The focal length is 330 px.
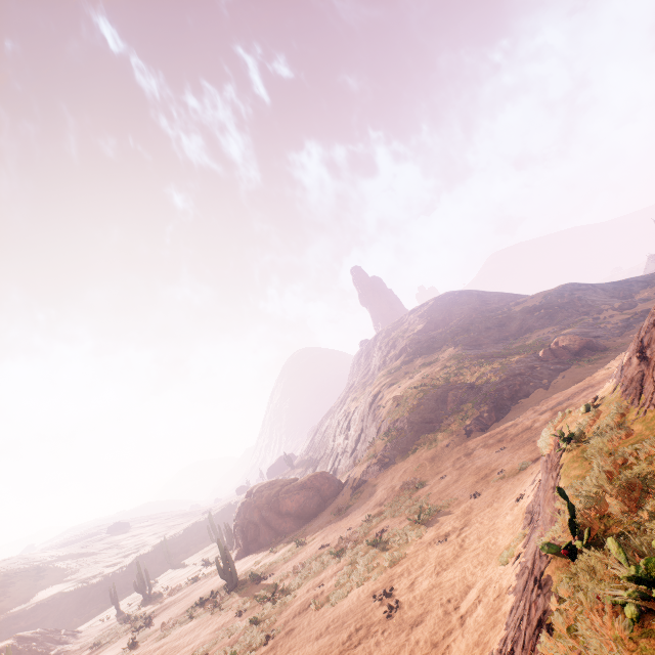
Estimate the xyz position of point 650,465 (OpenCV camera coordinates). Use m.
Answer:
(4.16, 1.77, 4.21)

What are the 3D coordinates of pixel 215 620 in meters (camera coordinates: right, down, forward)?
(-5.67, 14.83, 16.56)

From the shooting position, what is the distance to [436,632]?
303 inches

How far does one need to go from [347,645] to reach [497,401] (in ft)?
83.6

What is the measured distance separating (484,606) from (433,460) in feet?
59.4

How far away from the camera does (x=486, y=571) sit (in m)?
8.76

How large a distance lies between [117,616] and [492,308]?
231ft

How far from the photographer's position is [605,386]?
952 centimetres

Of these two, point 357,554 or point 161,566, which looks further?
point 161,566

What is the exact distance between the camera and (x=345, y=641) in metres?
9.29

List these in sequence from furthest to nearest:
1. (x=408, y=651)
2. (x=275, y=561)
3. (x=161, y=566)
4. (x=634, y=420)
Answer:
(x=161, y=566) → (x=275, y=561) → (x=408, y=651) → (x=634, y=420)

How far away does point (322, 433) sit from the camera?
7206 cm

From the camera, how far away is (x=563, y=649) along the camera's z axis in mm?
2445

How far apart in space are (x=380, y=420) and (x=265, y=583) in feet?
75.4

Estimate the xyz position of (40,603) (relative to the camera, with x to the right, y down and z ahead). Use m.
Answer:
(-42.13, 40.48, 48.06)

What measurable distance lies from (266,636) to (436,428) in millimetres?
22040

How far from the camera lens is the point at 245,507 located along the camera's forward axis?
105ft

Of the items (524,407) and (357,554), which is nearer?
(357,554)

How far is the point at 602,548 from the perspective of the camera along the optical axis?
11.4 ft

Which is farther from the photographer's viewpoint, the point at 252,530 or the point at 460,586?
the point at 252,530

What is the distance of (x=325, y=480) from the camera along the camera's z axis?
31359 millimetres

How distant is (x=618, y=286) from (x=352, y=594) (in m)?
68.2

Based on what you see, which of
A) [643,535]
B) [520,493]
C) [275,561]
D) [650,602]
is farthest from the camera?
[275,561]
